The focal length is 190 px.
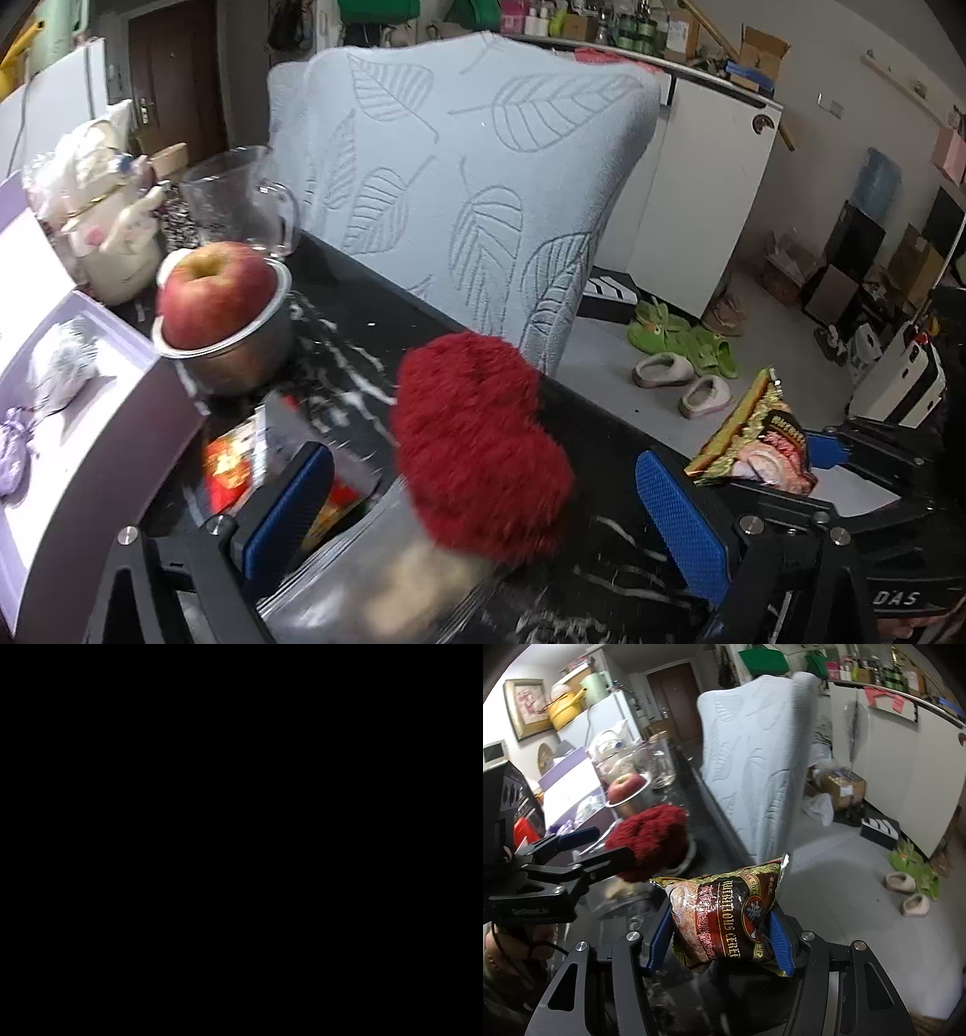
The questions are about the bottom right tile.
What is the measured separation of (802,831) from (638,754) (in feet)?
3.681

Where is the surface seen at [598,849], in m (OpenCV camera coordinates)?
(-0.176, -0.001, 0.228)

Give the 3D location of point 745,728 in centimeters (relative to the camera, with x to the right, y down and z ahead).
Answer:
(5.2, -26.1, 33.4)

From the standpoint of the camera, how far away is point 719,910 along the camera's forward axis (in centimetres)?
8.9

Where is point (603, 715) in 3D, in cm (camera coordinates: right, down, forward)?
(-71.3, -81.8, 73.7)

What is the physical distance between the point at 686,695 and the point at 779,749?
391.0cm

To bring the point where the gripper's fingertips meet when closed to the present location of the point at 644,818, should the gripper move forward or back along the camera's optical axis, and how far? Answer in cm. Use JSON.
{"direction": "forward", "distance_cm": 6.1}

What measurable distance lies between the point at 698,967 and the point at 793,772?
26.6cm

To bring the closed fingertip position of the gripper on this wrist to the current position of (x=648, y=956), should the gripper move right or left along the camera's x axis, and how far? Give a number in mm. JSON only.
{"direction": "left", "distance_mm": 32}

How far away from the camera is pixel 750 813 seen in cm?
36.6

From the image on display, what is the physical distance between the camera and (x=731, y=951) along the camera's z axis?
0.275 feet

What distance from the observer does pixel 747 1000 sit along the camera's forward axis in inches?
4.22

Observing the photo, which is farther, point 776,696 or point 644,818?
point 776,696

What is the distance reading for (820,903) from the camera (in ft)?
2.713

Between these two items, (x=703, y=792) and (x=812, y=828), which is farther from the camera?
(x=812, y=828)

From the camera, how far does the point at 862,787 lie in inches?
42.03

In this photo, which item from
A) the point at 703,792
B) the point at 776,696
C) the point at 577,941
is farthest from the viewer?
the point at 703,792

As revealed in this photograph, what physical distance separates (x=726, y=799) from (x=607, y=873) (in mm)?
379

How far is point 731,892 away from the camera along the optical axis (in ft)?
0.308

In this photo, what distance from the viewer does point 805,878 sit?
3.113ft

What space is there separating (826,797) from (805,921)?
885mm

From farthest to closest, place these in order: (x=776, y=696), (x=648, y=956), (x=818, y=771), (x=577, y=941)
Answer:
(x=818, y=771) → (x=776, y=696) → (x=577, y=941) → (x=648, y=956)

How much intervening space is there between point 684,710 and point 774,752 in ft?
12.705

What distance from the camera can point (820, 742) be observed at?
4.268 ft

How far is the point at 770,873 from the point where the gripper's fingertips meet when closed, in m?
0.044

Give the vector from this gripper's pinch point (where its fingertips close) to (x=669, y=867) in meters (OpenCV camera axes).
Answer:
(-0.058, -0.017, 0.074)

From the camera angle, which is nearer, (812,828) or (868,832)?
(868,832)
